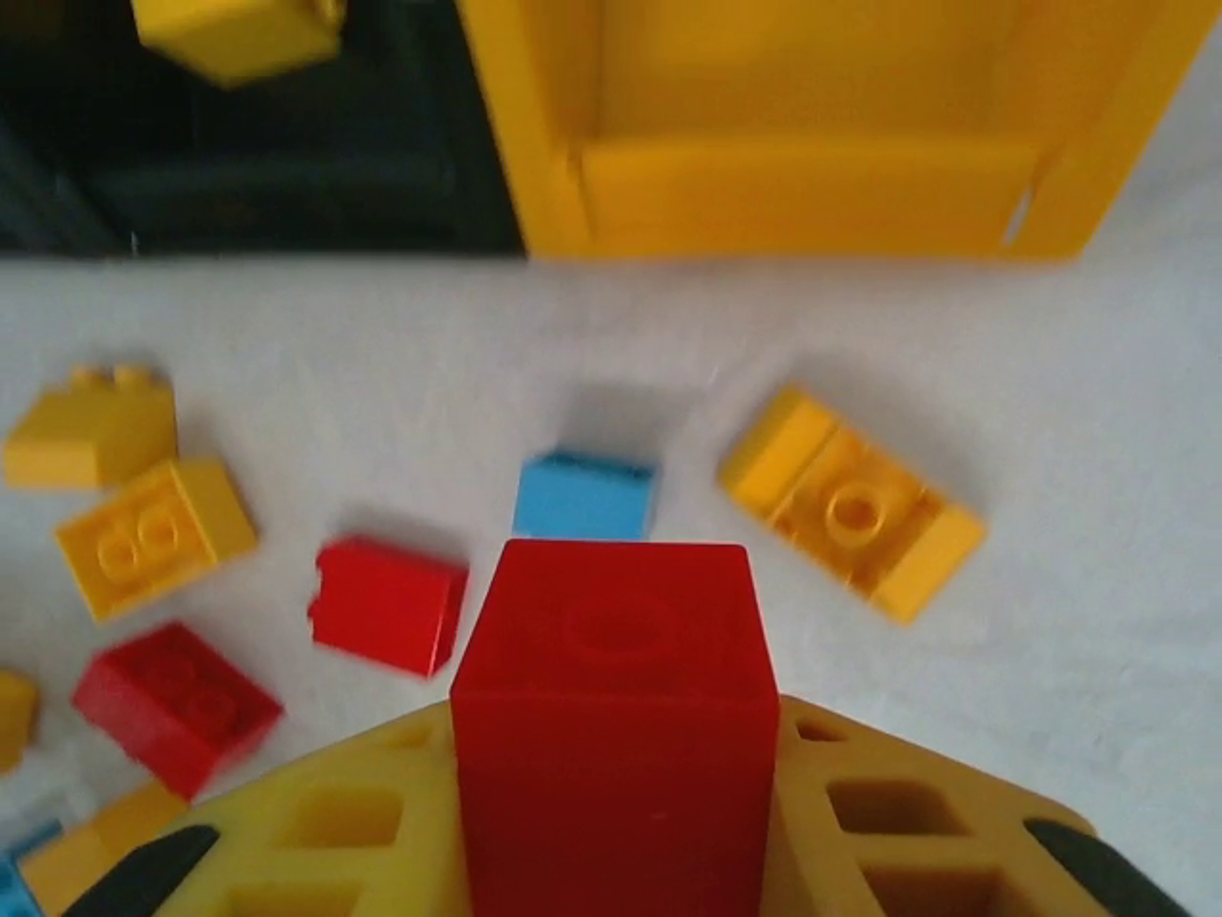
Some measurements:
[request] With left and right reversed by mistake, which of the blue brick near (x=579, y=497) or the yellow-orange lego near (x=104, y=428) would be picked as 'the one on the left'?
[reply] the blue brick
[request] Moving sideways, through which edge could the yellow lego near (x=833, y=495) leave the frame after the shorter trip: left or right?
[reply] right
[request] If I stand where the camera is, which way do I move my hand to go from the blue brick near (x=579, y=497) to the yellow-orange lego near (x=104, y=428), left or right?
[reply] left
